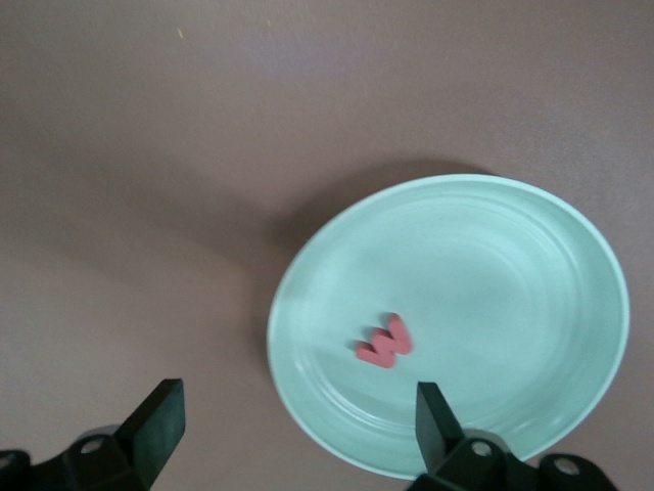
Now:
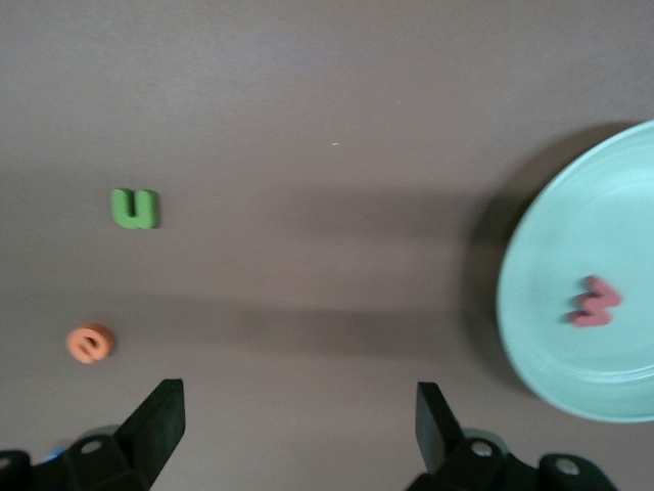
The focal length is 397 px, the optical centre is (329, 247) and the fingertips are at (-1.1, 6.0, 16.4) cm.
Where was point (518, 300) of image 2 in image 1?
[311, 303]
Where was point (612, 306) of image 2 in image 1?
[400, 353]
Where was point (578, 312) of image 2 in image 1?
[366, 344]
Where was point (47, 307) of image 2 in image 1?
out of view
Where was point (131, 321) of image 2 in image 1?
out of view
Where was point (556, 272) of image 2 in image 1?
[361, 294]
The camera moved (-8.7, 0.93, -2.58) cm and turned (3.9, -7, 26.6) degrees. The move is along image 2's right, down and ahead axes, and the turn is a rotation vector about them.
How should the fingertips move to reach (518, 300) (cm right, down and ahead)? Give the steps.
In image 1: (311, 303)
Lens distortion: small
Corrected for the turn = (311, 303) rotated by (-3.9, 7, -26.6) degrees = (392, 321)
Shift in x = 392 − 518 = -126 px
Pixels from centre = 392 − 329 = 63 px
Depth = (focal length × move right − pixels from centre × move ahead) ÷ shift = (397 × (-8.7) − 63 × (-2.58)) ÷ (-126) = (-3453.9 − (-162.54)) ÷ (-126) = -3291.36 ÷ (-126) = 26.1 cm
Right of the camera = (x − centre x) × depth ÷ focal length = (518 − 329) × 26.1 ÷ 397 = 12.4 cm
Down from the camera = (y − centre y) × depth ÷ focal length = (300 − 247) × 26.1 ÷ 397 = 3.5 cm
From the fingertips = (right, down, depth) − fingertips = (12.4, 3.5, 26.1) − (-1.1, 6.0, 16.4) = (13.5, -2.5, 9.7) cm
Between the fingers? no
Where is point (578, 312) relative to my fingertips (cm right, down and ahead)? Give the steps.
In image 1: (366, 344)
Lens distortion: small
Corrected for the turn = (366, 344) rotated by (-3.9, 7, -26.6) degrees = (463, 336)
Shift in x = 463 − 578 = -115 px
Pixels from centre = 463 − 329 = 134 px
Depth = (focal length × move right − pixels from centre × move ahead) ÷ shift = (397 × (-8.7) − 134 × (-2.58)) ÷ (-115) = (-3453.9 − (-345.72)) ÷ (-115) = -3108.18 ÷ (-115) = 27.0 cm
Right of the camera ≈ 17.2 cm
Down from the camera ≈ 4.5 cm
From the fingertips = (right, down, depth) − fingertips = (17.2, 4.5, 27.0) − (-1.1, 6.0, 16.4) = (18.3, -1.5, 10.6) cm
Between the fingers? no
